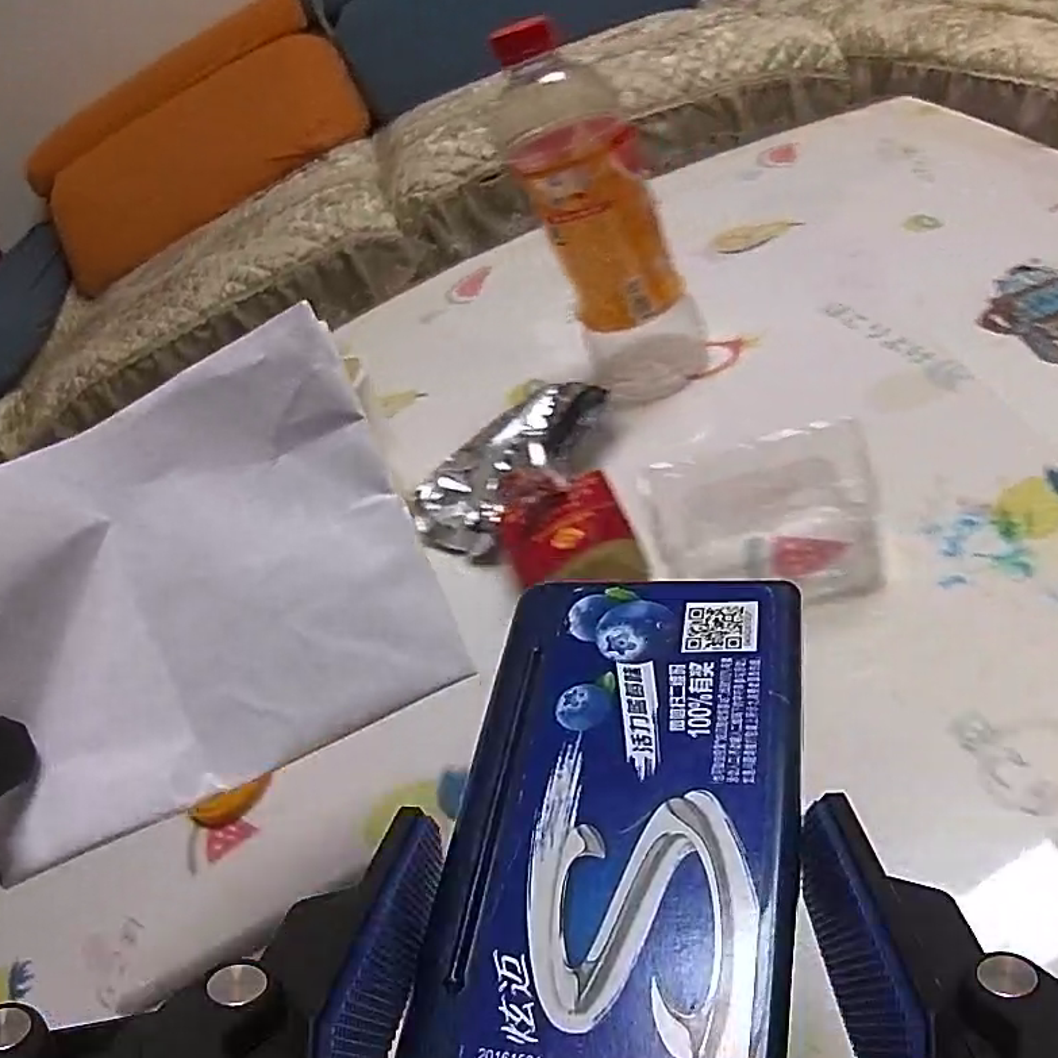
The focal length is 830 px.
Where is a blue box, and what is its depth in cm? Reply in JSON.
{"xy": [624, 858], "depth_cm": 10.5}
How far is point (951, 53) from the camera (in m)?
0.877
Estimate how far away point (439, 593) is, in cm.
20.0
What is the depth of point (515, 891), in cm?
10.4
